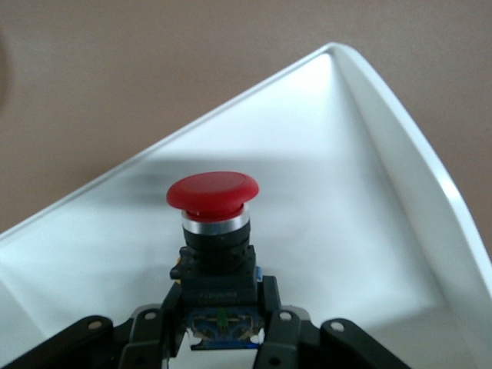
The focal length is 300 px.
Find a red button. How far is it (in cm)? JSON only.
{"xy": [212, 196], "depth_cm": 12.8}
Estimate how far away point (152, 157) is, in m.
0.235
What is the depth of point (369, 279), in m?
0.257
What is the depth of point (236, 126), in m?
0.234
